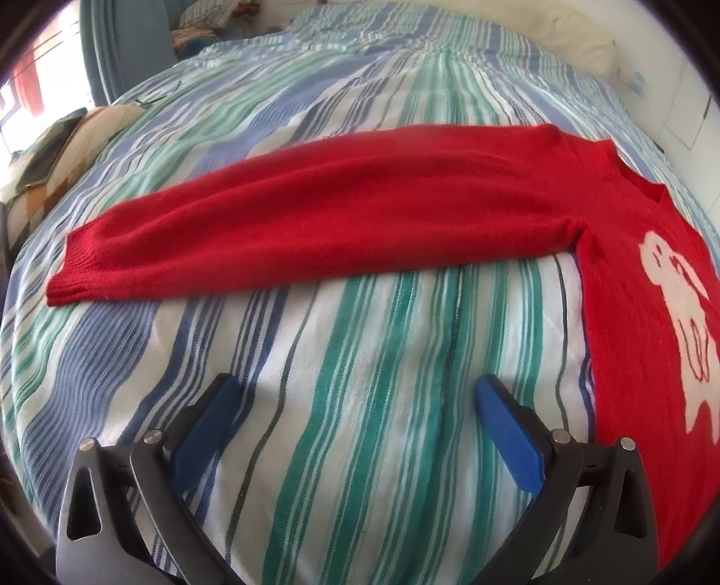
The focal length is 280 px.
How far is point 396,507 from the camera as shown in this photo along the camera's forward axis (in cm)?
6.4

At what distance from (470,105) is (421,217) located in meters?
0.20

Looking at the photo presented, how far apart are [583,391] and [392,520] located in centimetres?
8.9

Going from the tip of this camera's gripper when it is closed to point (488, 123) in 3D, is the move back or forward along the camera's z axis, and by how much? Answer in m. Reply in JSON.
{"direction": "forward", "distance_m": 0.065}

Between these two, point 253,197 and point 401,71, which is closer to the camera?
point 253,197

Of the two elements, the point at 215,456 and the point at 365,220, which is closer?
the point at 215,456

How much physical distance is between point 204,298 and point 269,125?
0.16m

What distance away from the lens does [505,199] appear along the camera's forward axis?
0.13 metres

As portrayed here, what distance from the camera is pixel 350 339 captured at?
0.09 m

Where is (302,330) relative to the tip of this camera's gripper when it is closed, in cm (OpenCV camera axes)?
(-1.9, -2.3, -3.4)

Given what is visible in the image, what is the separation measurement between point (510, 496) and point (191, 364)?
12.2 cm

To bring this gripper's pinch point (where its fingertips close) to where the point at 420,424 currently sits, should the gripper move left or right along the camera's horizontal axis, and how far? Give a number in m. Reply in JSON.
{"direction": "right", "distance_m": 0.020}

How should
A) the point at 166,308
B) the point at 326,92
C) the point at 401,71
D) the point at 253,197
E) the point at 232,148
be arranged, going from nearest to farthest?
1. the point at 166,308
2. the point at 253,197
3. the point at 232,148
4. the point at 326,92
5. the point at 401,71

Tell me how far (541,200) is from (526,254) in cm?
4.9

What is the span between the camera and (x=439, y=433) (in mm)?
77

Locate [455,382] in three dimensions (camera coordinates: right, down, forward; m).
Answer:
(0.033, 0.028, 0.085)

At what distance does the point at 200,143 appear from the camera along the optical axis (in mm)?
176

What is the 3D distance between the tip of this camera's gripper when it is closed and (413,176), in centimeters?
10.3

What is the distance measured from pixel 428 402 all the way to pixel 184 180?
0.626 ft

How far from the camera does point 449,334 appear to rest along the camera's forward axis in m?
0.09

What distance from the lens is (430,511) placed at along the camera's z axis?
0.207 feet

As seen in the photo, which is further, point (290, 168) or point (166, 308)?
point (290, 168)

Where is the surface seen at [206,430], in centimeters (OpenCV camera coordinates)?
(-4.4, 3.9, 6.7)

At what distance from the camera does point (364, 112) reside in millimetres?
190

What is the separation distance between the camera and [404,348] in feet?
0.30

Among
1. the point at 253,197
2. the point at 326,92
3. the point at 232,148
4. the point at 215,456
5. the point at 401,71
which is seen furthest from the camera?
the point at 401,71

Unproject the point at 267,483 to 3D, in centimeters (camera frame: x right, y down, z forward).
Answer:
(-2.7, 5.6, 6.7)
